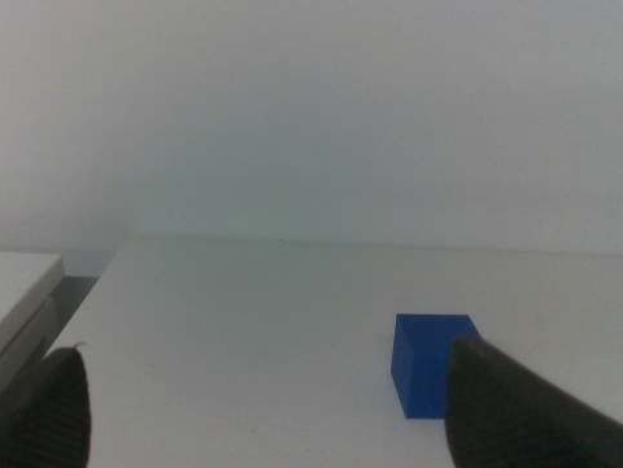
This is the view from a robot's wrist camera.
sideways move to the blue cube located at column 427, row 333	Right 0.119 m
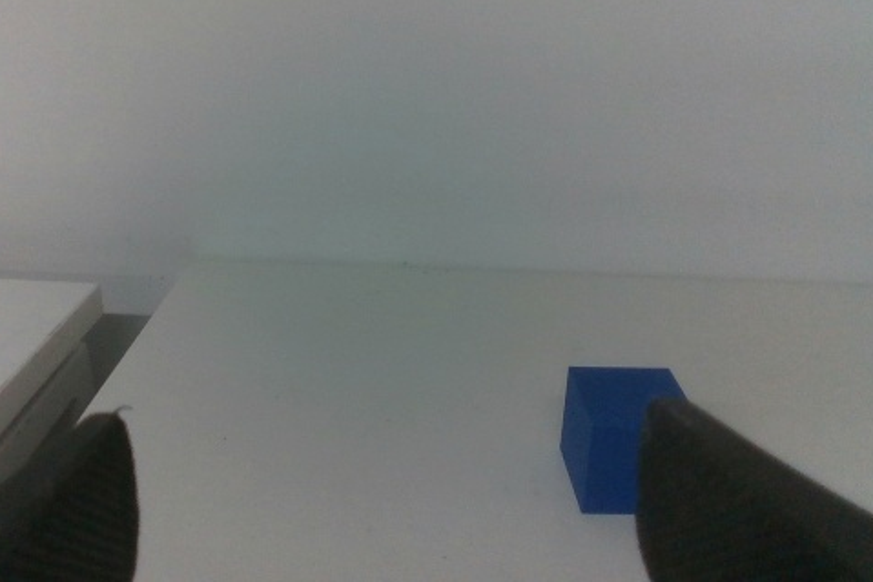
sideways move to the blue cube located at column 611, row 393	Right 0.119 m
